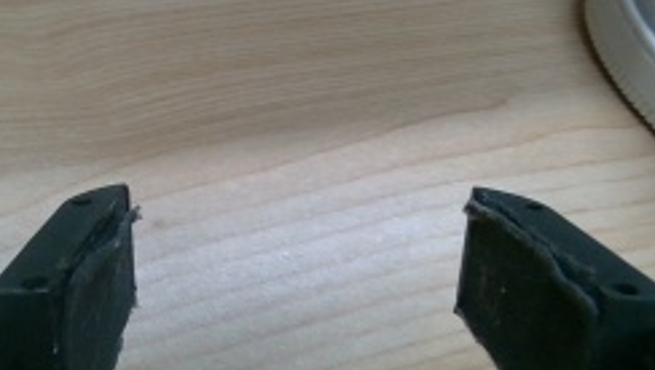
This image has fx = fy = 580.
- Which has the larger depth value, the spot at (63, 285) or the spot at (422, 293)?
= spot at (422, 293)
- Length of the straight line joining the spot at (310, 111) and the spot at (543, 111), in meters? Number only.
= 0.081
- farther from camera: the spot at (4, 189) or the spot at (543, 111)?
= spot at (543, 111)
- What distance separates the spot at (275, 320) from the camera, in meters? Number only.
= 0.138
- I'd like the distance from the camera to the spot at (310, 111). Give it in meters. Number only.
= 0.177
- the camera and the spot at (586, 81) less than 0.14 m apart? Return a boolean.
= False
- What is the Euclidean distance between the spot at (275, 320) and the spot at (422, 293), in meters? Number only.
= 0.040
